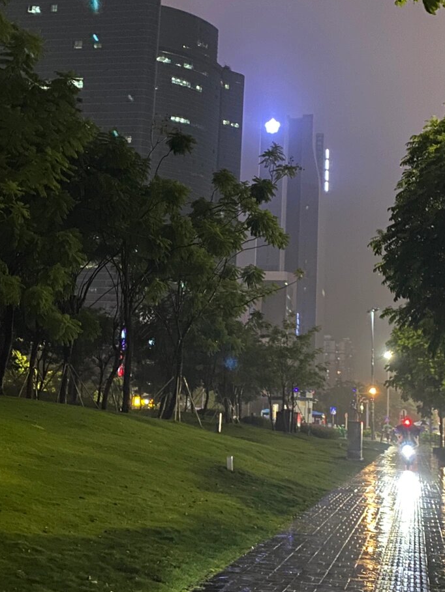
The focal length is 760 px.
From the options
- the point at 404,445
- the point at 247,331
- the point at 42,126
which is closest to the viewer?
the point at 42,126

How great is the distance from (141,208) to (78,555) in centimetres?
2104

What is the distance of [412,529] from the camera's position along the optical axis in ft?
58.5

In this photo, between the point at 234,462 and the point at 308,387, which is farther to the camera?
the point at 308,387

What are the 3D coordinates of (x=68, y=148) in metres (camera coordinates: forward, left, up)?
(21.55, 4.35, 4.21)

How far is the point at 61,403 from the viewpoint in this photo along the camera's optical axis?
30.9m

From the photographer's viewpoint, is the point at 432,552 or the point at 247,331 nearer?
the point at 432,552

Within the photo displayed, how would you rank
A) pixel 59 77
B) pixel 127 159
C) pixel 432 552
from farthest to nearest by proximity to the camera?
pixel 127 159 > pixel 59 77 > pixel 432 552

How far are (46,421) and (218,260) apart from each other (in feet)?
57.1

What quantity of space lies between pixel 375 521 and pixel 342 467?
20343 mm

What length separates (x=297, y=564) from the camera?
13.0m

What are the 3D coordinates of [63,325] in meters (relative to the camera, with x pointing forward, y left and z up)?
(27.14, 5.56, -1.02)

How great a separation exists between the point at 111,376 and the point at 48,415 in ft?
52.8

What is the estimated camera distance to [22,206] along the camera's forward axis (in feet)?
69.6

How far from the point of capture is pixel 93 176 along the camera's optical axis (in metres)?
29.2

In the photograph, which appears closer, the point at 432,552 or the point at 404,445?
the point at 432,552

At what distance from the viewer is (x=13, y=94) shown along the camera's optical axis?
19401 millimetres

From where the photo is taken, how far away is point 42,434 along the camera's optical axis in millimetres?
20793

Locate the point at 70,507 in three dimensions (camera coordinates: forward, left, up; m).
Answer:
(14.19, 2.74, -3.81)

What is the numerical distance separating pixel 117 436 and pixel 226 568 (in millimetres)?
12635

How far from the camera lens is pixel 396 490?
27.9 meters

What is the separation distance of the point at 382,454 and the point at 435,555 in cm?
4418

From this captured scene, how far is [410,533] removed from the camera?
17057 mm
